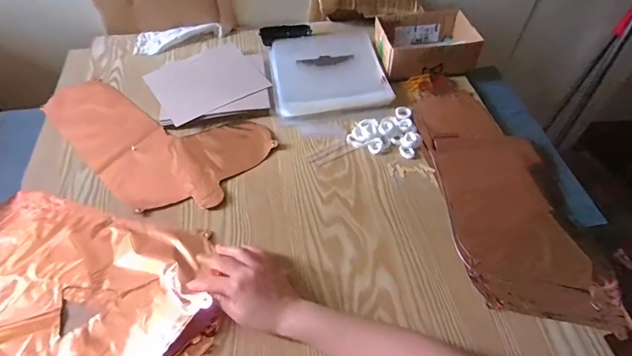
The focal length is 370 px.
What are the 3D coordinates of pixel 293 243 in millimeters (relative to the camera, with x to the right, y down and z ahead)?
(-32, 94, 528)

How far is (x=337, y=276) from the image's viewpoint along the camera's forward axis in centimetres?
49.8

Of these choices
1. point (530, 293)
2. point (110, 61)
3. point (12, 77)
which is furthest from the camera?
point (12, 77)

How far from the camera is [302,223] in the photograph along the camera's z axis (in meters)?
0.550

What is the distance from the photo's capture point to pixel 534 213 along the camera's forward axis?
0.571 m

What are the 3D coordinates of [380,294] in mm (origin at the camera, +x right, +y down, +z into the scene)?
(84, 153, 477)

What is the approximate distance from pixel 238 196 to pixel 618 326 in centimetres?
54.7

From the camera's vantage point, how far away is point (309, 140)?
65.2 cm

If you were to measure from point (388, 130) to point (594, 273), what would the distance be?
37.1cm

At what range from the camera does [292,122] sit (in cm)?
67.5

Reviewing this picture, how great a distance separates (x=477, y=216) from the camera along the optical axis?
569mm

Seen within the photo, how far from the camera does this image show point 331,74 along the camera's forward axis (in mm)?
737

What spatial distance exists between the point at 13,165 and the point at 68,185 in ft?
0.593

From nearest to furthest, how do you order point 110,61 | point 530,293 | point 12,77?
point 530,293 → point 110,61 → point 12,77

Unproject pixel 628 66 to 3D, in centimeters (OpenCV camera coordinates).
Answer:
(91.2, -32.4, 106.4)

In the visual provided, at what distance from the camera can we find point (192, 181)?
23.35 inches

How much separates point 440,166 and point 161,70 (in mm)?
564

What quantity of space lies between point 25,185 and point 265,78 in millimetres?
442

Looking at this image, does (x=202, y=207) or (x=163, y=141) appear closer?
(x=202, y=207)

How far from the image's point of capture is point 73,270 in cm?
50.4

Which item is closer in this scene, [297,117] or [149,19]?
[297,117]

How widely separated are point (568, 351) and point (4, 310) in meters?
0.701

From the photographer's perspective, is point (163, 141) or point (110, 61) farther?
point (110, 61)
